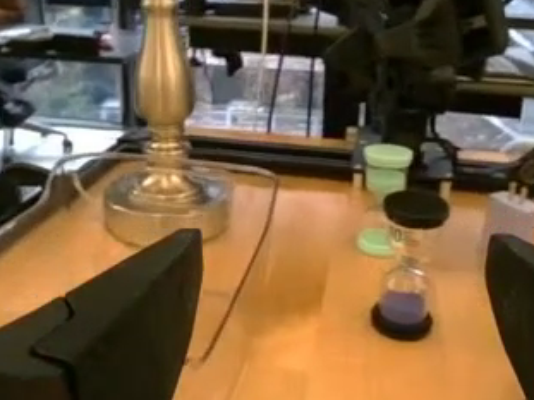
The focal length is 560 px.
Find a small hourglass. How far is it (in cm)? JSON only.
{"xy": [416, 210], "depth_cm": 38.1}
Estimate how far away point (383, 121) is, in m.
0.67
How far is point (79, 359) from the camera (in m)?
0.06
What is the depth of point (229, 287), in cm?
45.9
